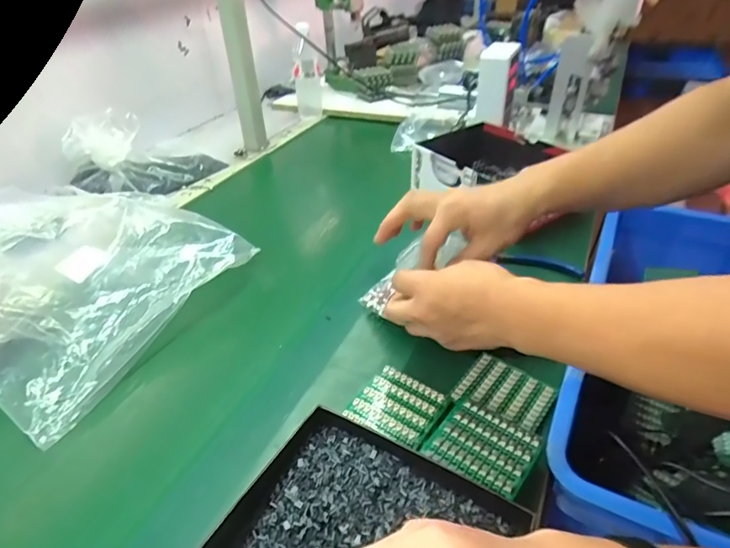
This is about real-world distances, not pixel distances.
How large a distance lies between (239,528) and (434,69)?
4.366ft

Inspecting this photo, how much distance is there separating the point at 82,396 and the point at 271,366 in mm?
205

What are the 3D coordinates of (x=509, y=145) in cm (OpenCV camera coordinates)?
(28.1, -25.0, 91.6)

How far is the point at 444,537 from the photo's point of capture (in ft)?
0.76

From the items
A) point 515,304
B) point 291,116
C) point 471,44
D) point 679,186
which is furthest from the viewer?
point 471,44

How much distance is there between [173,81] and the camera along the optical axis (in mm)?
1206

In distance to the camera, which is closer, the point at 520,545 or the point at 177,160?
the point at 520,545

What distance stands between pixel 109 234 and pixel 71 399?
0.877 feet

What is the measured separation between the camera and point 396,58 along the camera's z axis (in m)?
1.30

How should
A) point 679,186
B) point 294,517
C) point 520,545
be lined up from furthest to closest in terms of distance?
point 679,186 > point 294,517 > point 520,545

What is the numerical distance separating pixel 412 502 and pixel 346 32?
1.36m

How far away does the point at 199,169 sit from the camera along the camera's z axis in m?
0.98

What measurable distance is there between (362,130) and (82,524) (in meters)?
1.10

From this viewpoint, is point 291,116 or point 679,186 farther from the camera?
point 291,116

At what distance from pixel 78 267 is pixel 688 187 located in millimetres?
735

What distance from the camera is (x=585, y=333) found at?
12.89 inches

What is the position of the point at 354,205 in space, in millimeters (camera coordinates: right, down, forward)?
(-32, -210, 1442)

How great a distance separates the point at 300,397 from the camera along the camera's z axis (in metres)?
0.50

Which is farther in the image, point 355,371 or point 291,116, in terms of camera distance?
point 291,116

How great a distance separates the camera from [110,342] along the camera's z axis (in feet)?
1.84

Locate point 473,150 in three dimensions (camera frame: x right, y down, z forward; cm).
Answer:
(21.8, -24.9, 94.3)

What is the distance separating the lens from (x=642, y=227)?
82.5 centimetres

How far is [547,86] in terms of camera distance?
1281 mm
